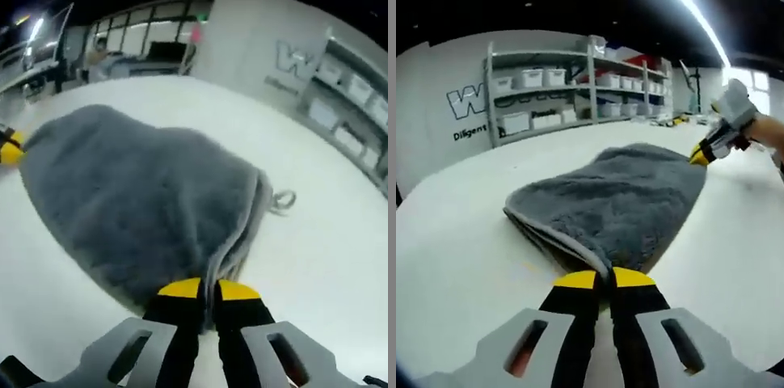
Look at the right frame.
> Distance of the spot at [726, 176] from the lens?
around 27.4 centimetres
> Distance of the spot at [614, 140] from the lens?
around 62.0 centimetres
> Distance of the spot at [461, 159] from the lens?
around 207.0 centimetres
> Distance of the spot at [475, 117] from the lens?
around 202.4 centimetres
